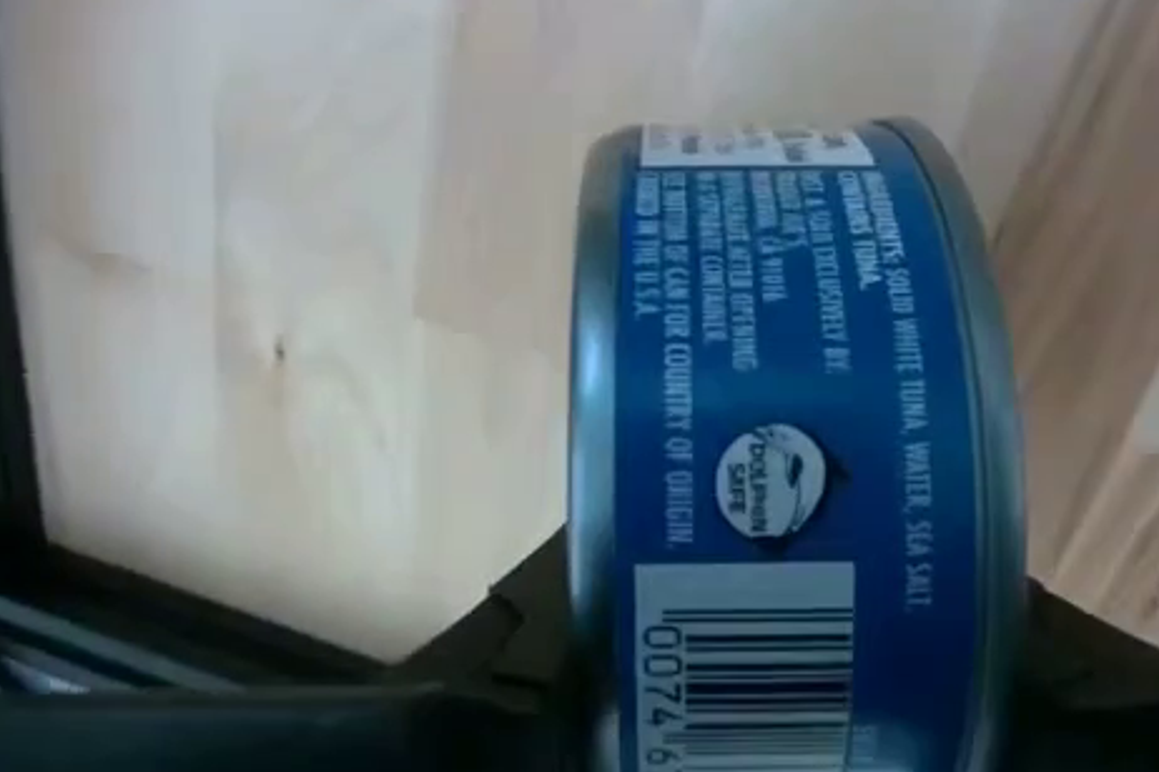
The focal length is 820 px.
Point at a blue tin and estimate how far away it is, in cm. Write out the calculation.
Location: (791, 457)
Edges: (571, 481), (1020, 474)
Size in pixels = sqrt((1020 - 571)**2 + (481 - 474)**2) = 449 px
Real size ~ 3.8 cm
Depth = focal length * real size / size in pixels = 820 * 3.8 / 449 = 6.9 cm
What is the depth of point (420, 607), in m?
0.195
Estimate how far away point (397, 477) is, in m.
0.182
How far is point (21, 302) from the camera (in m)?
0.188
